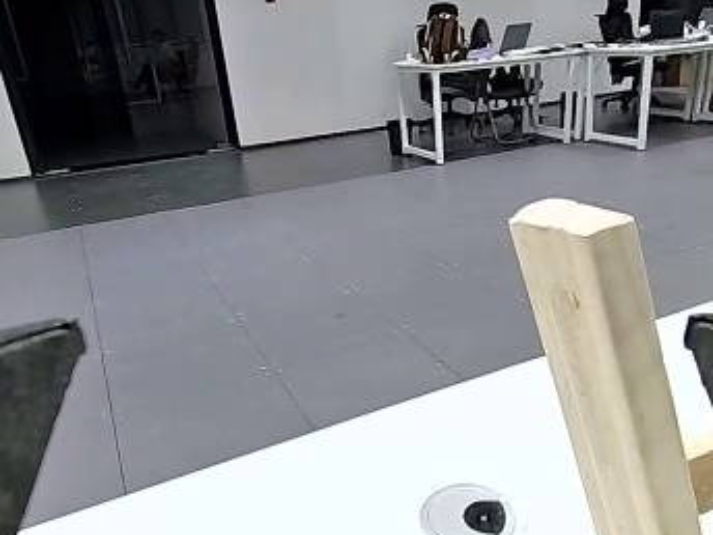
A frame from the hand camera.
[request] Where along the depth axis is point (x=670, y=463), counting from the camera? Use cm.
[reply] 18.1cm.
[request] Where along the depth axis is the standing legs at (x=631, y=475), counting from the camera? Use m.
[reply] 0.181m.
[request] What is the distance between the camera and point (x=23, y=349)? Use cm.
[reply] 8.7cm.
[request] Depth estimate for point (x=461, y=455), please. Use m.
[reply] 0.456m.
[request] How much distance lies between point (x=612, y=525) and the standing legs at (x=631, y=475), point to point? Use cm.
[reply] 3.2cm.
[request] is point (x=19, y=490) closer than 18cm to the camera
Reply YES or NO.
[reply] YES.
